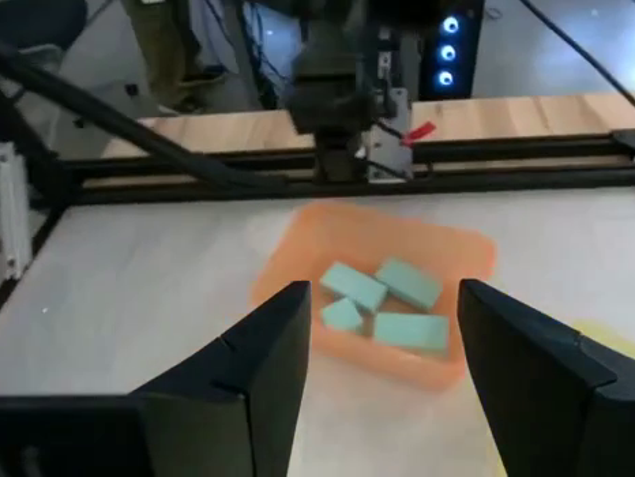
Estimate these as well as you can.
1. For the next grasp on the light teal block at <414, 286>, shift left or shift right? Answer in a sentence.
The answer is right.
2. Forward gap along the tool axis between gripper tips and the light teal block at <414, 286>? No need to be exact. Tell me briefly.
Roughly 28 cm.
3. Still short of the orange bin at <342, 232> after the jaws advance 72 cm straight ahead?
No.
